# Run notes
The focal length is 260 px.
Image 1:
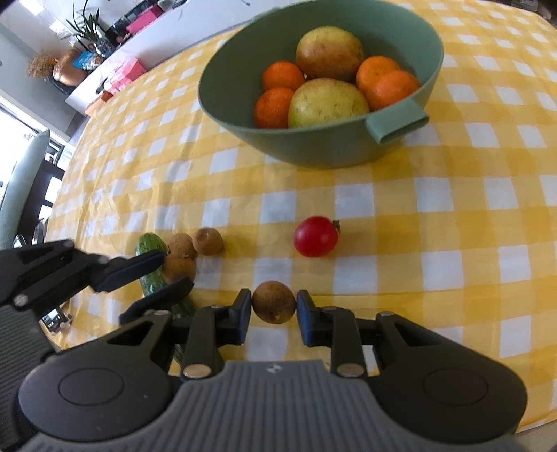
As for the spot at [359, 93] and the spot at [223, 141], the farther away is the spot at [223, 141].
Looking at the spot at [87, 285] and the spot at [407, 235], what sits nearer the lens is the spot at [87, 285].
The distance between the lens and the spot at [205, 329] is 80 mm.
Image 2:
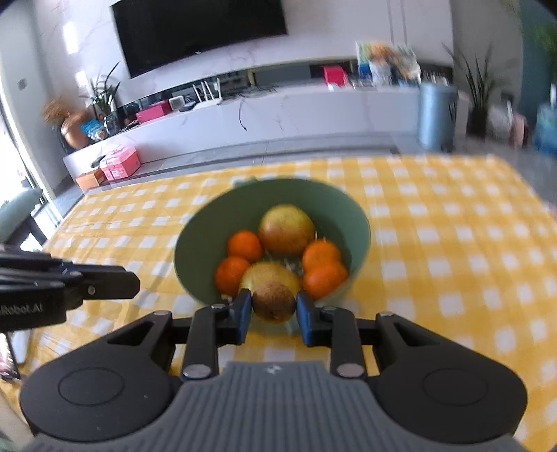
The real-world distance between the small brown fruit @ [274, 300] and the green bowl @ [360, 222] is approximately 157 mm.
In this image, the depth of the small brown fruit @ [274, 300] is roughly 133 mm.
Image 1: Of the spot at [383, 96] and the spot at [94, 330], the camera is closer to the spot at [383, 96].
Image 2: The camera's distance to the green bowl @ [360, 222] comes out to 254 mm.
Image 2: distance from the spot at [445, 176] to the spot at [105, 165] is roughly 2147 mm
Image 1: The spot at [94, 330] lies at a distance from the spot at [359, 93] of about 386 mm.
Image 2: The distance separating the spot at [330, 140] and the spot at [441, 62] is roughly 1103 mm.
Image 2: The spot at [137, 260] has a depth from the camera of 383 mm.
